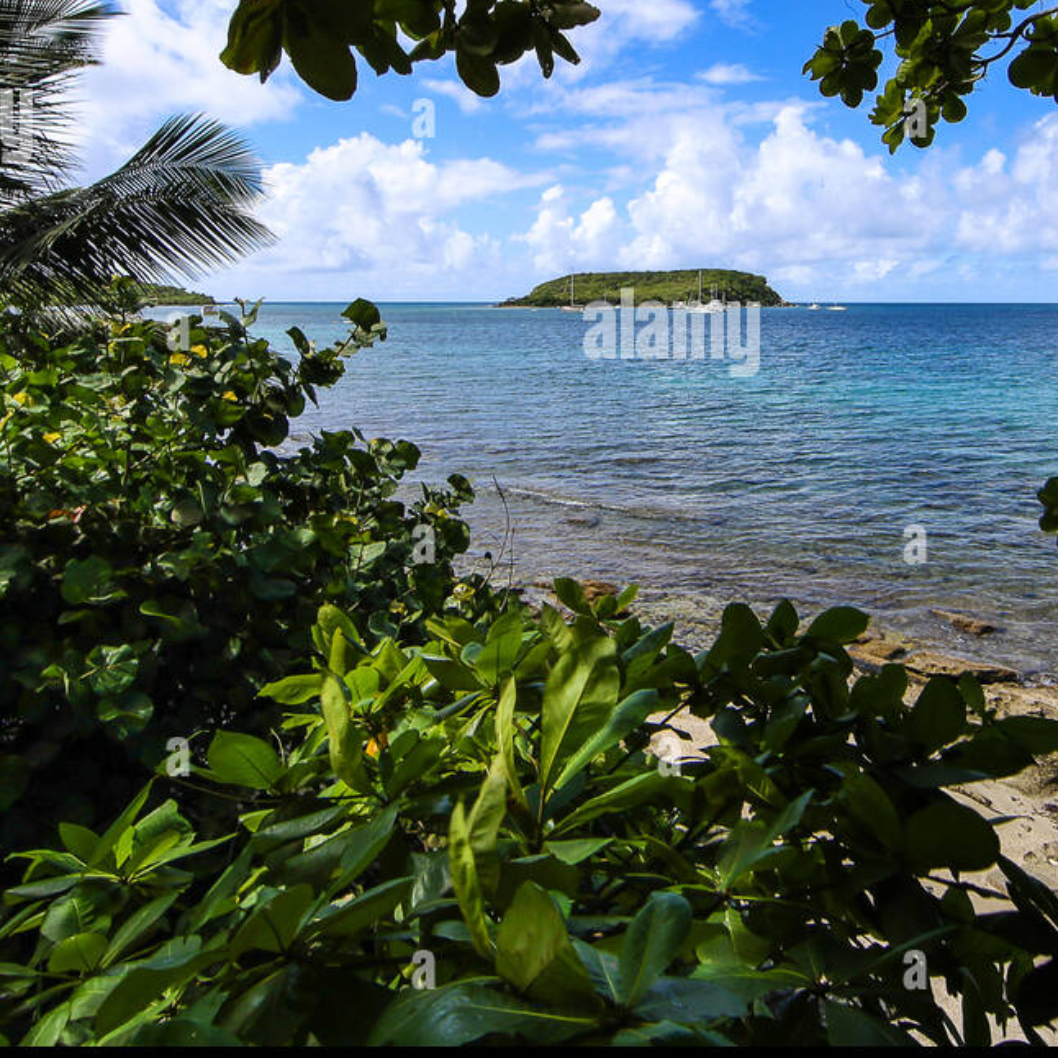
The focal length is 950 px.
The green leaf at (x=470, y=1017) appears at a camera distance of 0.79 metres.
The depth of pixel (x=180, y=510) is 2.06 metres.
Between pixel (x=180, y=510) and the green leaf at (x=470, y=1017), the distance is 1.58 metres.
